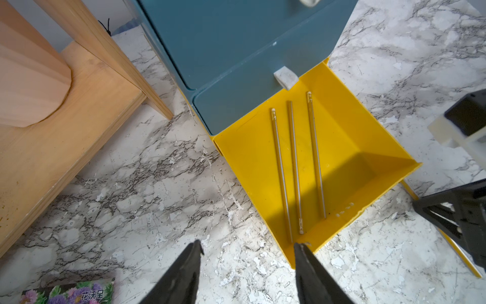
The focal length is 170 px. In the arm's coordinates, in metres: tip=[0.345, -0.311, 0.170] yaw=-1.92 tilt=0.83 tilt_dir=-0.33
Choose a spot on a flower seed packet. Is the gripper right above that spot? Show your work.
Flower seed packet: at (92, 291)
Going straight down, the gripper lands at: (247, 234)
Error right in the picture ≈ -0.197 m
Error up in the picture ≈ -0.062 m
Picture right, in the arm's axes = (cos(yaw), sin(yaw)) = (cos(-1.92), sin(-1.92)) = (-0.342, -0.940)
Picture up, in the arm's axes = (-sin(yaw), cos(yaw)) = (0.940, -0.342)
Move = error right × picture right + error up × picture up = -0.197 × (-0.342, -0.940) + (-0.062) × (0.940, -0.342) = (0.009, 0.206) m
New position = tip + move = (0.345, -0.311) + (0.009, 0.206) = (0.354, -0.105) m
Length of the move = √(0.009² + 0.206²) = 0.206 m
Lined up (within 0.02 m)? 0.206 ≥ 0.02, so no
